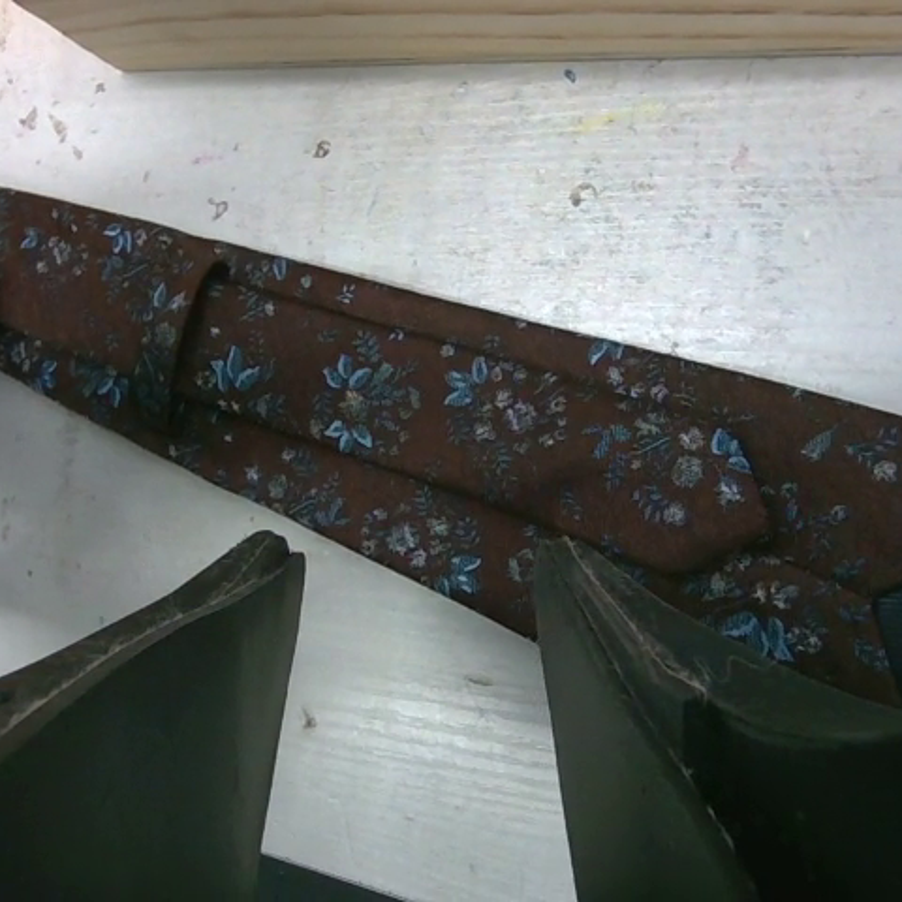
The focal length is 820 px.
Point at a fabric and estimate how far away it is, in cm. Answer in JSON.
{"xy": [450, 431], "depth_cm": 19.1}
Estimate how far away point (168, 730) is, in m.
0.080
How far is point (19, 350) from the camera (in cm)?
25.9
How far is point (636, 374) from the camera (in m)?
0.180
